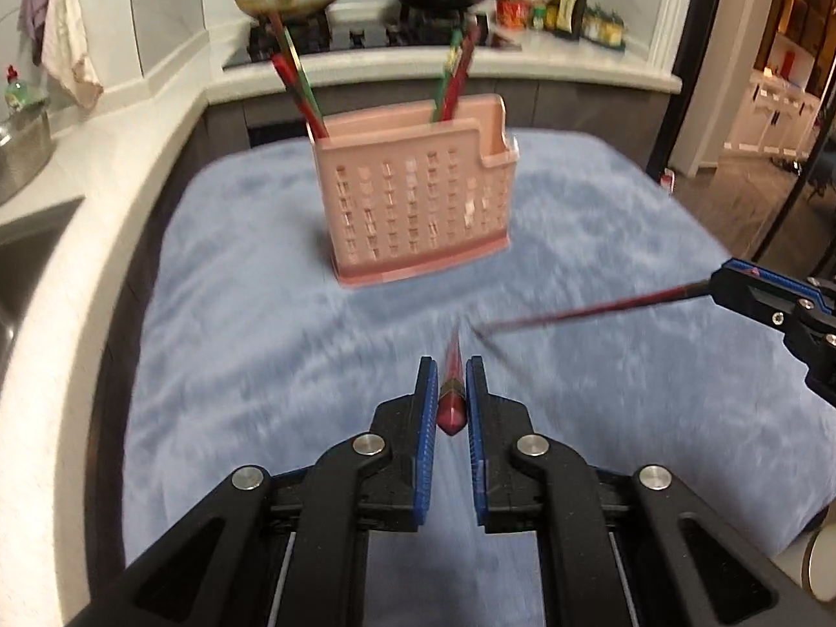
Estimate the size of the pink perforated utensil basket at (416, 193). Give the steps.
Actual size ≈ 16.5 cm
Edge pixels: (406, 104), (437, 269)
Apparent size = sqrt((437 - 406)^2 + (269 - 104)^2) = 168 px
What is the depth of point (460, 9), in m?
0.962
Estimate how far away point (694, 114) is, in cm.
209.5
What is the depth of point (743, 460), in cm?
24.8
